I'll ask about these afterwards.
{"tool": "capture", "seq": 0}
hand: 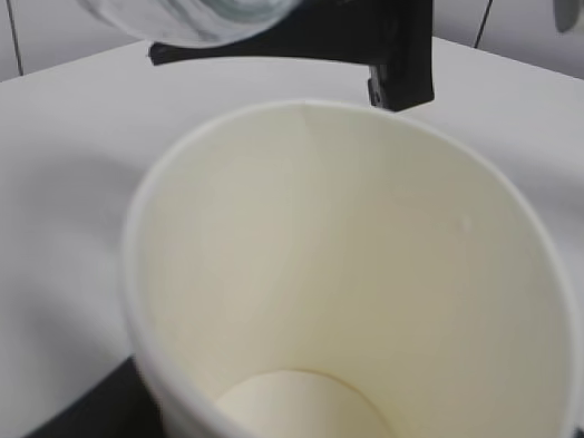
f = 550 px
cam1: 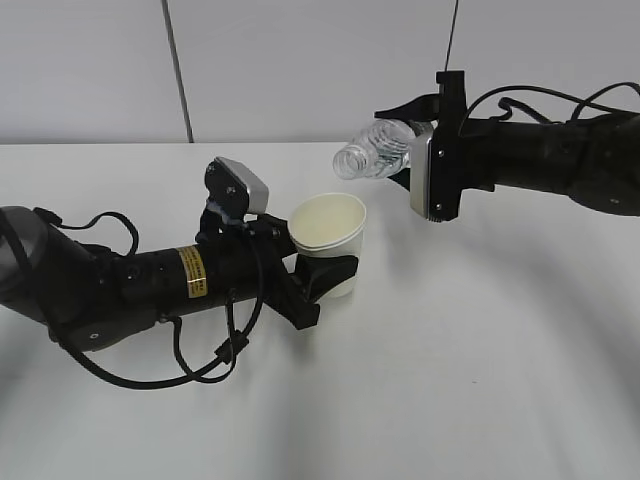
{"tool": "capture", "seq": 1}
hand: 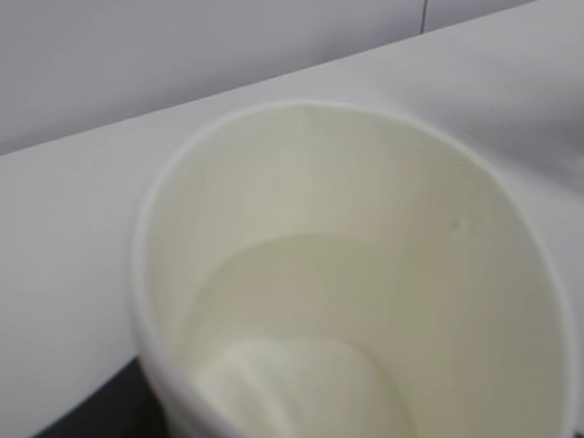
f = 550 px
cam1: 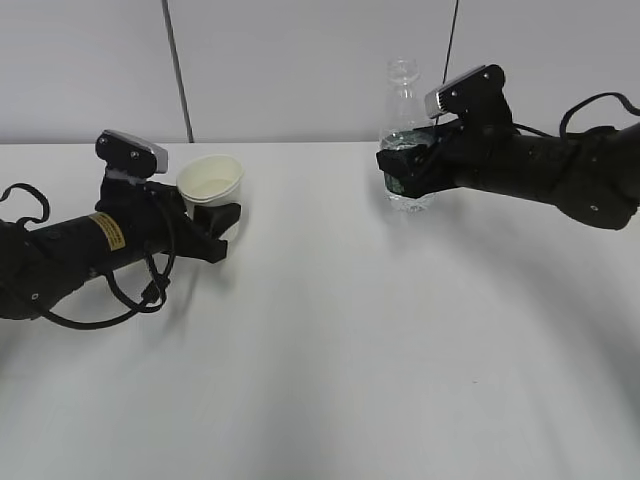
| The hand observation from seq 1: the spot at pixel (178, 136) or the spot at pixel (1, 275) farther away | The spot at pixel (178, 136). |
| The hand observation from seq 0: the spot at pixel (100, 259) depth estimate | 26 cm. |
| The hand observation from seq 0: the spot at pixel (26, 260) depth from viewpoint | 25 cm. |
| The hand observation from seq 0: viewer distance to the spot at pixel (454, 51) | 60 cm. |
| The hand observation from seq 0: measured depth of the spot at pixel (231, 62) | 49 cm. |
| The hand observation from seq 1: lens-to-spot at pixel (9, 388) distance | 19 cm. |
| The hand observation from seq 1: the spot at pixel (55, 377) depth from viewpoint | 19 cm. |
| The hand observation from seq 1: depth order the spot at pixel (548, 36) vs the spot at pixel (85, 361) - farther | The spot at pixel (548, 36). |
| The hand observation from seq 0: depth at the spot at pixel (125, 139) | 35 cm. |
